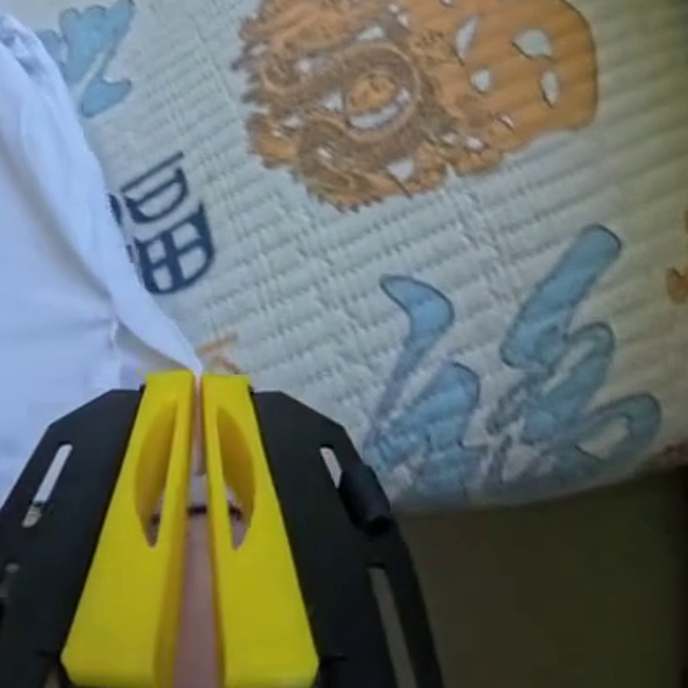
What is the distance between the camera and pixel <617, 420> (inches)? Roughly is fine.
Looks like 9 inches.

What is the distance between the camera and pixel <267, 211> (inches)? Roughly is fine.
Looks like 10 inches.

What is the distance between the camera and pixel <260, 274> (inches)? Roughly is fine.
Looks like 10 inches.

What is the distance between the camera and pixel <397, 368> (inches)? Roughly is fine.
Looks like 9 inches.

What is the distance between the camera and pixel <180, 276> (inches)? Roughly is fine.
Looks like 10 inches.

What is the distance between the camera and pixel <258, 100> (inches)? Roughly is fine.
Looks like 10 inches.

